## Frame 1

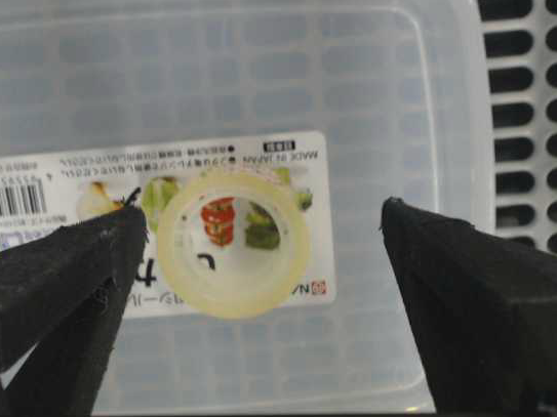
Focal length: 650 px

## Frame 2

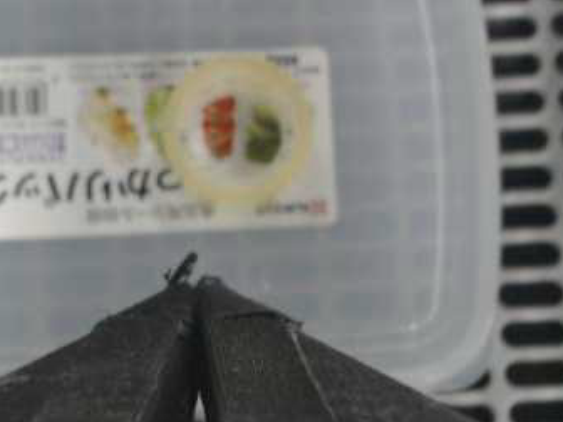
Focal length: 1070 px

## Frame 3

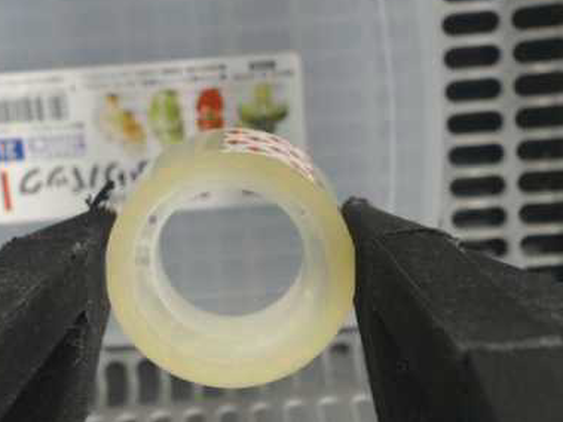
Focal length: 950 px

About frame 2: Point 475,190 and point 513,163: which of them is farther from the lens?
point 513,163
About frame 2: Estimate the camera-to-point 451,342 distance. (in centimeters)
approximately 30.2 cm
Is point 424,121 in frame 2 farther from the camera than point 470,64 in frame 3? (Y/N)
N
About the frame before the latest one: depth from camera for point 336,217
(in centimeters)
approximately 30.6 cm
